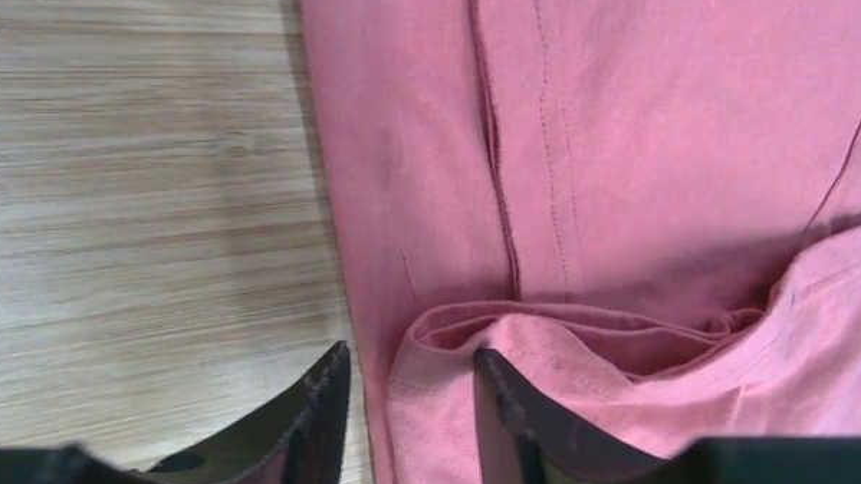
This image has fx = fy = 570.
How far apart sideways are the gripper tips and the pink cloth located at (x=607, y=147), and in what direction?
A: 5.5 centimeters to the left
B: 5.5 centimeters to the right
Answer:
B
How much more forward travel do the fingers need to be level with the pink cloth?
A: 5.1 centimeters
B: 9.9 centimeters
Answer:
A
